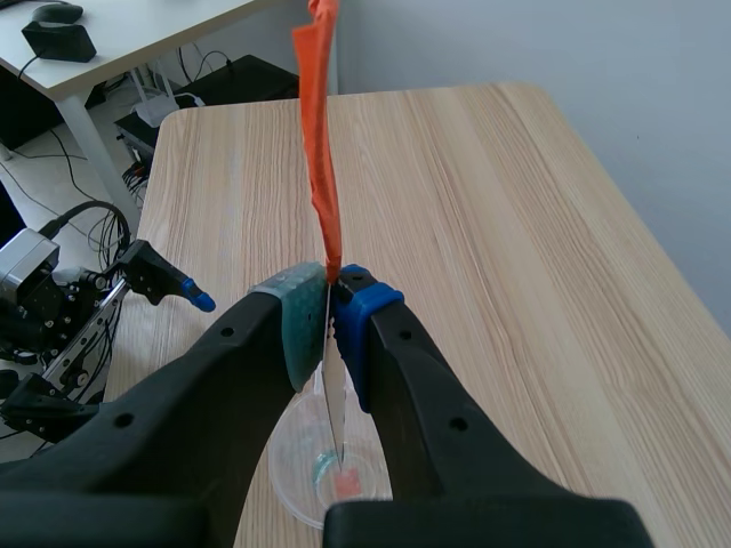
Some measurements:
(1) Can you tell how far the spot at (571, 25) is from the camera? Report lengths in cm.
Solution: About 74.9 cm from the camera.
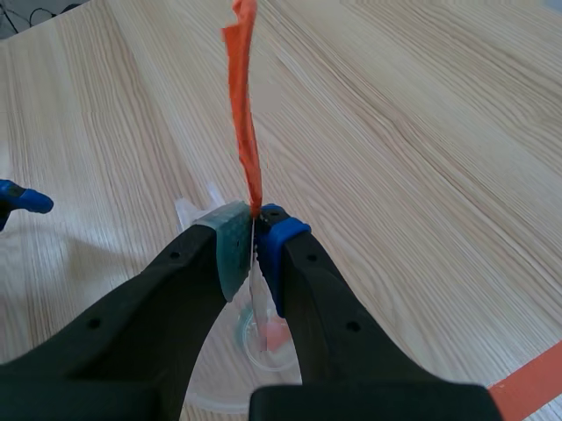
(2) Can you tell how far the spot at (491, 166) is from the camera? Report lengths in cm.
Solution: About 27.2 cm from the camera.
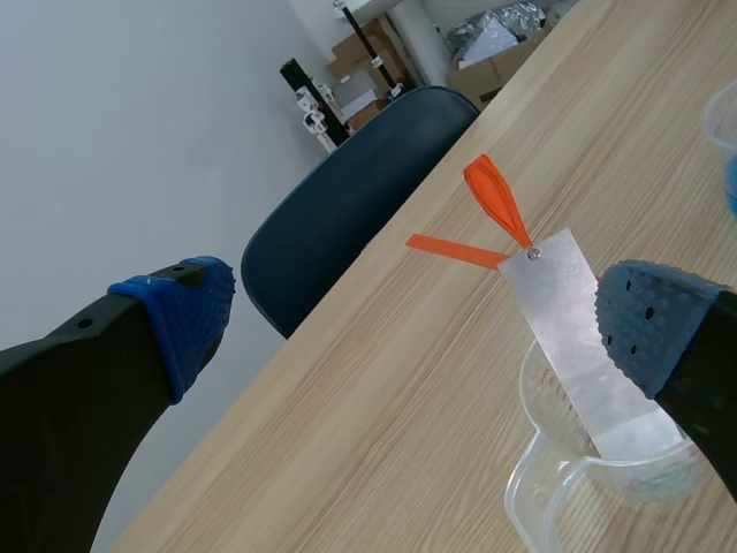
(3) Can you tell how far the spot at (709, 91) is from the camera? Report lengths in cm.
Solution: About 43.4 cm from the camera.
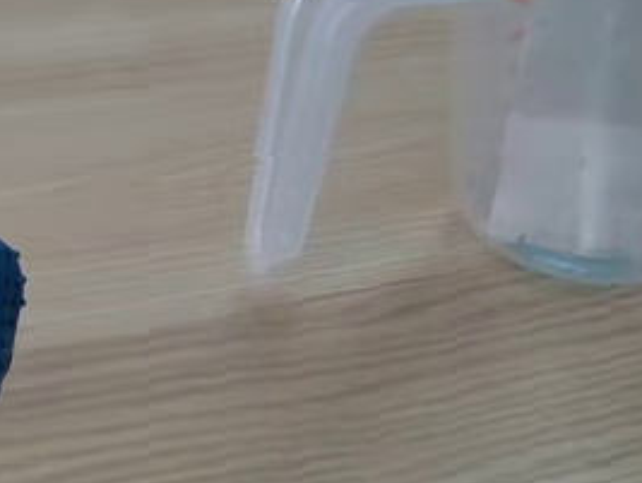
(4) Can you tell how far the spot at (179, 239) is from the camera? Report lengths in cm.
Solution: About 27.2 cm from the camera.
